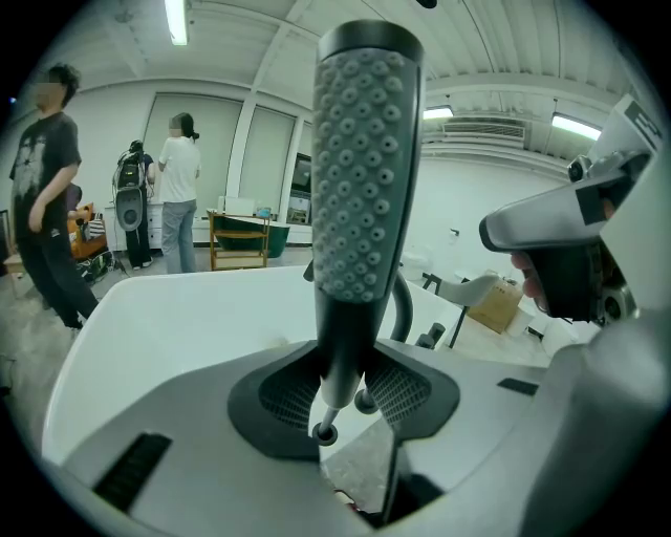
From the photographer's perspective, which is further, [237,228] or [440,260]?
[440,260]

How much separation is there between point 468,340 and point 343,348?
202.5 cm

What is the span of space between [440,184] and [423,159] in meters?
0.693

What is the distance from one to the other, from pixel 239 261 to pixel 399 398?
2.061m

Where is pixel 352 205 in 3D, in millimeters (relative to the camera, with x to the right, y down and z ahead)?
(5, -22, 53)

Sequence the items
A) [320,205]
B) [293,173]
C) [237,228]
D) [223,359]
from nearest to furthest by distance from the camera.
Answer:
[320,205] < [223,359] < [237,228] < [293,173]

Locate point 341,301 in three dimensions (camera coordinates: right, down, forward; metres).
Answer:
(0.002, 0.014, 0.062)

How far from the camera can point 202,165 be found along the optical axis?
1767 millimetres

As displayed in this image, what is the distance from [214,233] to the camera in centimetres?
149.3

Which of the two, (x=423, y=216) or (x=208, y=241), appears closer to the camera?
(x=208, y=241)

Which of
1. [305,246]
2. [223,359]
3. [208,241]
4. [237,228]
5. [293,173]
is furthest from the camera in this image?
[305,246]

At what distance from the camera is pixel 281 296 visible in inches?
30.92

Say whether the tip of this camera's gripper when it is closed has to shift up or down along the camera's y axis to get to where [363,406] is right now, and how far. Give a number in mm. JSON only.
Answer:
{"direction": "down", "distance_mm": 219}

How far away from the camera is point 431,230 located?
2848 millimetres

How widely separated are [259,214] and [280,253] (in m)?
0.851

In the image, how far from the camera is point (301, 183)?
9.669ft

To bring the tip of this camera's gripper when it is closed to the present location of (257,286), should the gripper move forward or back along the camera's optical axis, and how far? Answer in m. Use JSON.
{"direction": "forward", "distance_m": 0.597}

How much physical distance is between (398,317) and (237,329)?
0.750m

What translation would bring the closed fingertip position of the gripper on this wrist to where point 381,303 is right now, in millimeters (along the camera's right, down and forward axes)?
(10, -38, -46)

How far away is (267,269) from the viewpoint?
0.751 meters

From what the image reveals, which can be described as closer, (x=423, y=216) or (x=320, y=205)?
(x=320, y=205)

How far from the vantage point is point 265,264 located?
1.923 m

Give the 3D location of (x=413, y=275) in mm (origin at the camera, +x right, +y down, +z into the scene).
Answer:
(1385, 148, 2725)

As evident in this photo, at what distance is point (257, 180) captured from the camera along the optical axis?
242.2 centimetres

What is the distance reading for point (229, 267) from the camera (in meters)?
1.667

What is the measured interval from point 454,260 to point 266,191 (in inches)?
145.02

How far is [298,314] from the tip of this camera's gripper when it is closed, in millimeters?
810
